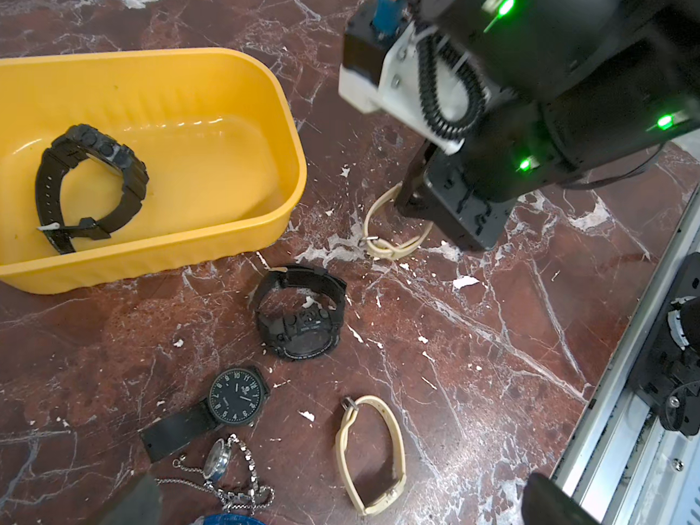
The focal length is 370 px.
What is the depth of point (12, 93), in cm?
27.8
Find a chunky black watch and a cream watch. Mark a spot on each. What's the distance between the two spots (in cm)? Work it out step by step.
Chunky black watch: at (81, 143), depth ≈ 27.0 cm
Cream watch: at (352, 405), depth ≈ 27.6 cm
Gap across the image ≈ 27.2 cm
Depth gap = 27.6 − 27.0 = 0.6 cm
Total distance = √(gap across the image² + depth gap²) = √(27.2² + 0.6²) = 27.2 cm
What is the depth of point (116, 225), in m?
0.293
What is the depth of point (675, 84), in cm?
13.6
